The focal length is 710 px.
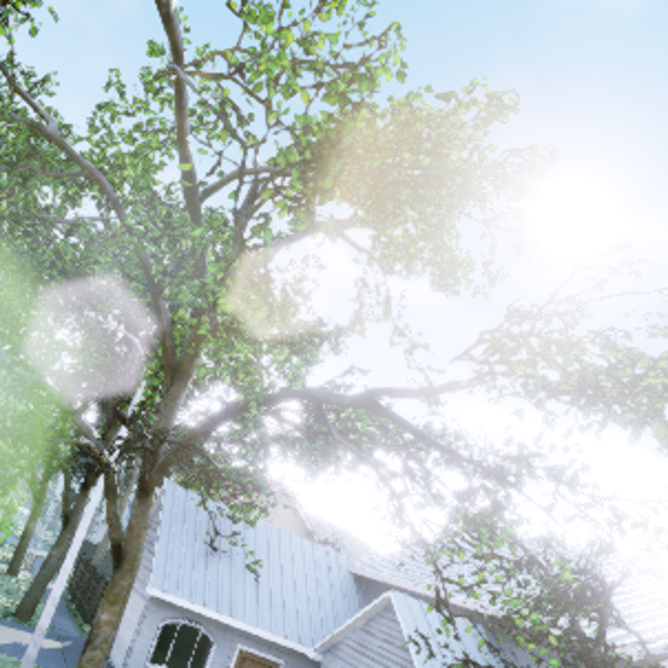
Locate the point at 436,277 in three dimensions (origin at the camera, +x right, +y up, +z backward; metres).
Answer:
(1.54, 0.93, -12.09)

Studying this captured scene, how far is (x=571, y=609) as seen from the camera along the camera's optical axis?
1259cm

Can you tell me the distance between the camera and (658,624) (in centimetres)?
1778

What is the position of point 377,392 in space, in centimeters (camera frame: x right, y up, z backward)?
(45, -74, -936)

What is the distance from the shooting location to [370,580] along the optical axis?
27.2 m

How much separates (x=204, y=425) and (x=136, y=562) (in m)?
3.06

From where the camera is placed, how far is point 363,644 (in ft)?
66.6

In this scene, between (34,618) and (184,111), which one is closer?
(184,111)

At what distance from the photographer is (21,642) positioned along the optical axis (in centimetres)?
2230

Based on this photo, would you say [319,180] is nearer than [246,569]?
Yes

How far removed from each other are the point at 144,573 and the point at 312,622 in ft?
19.3

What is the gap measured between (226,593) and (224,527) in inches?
113

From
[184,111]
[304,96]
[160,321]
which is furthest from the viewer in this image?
[160,321]

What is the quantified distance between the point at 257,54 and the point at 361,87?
52.3 inches

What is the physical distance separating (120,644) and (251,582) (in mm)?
4865

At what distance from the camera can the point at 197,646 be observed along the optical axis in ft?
73.0

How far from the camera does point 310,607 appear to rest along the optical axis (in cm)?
2477

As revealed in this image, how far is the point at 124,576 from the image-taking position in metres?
12.2

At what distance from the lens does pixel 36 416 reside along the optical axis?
1080cm

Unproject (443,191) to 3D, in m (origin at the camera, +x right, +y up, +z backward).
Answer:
(1.54, 2.19, -11.27)

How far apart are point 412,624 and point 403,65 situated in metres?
15.4

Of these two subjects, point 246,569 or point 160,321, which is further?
point 246,569

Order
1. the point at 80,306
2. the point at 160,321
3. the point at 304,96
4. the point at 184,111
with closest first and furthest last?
the point at 304,96
the point at 184,111
the point at 160,321
the point at 80,306
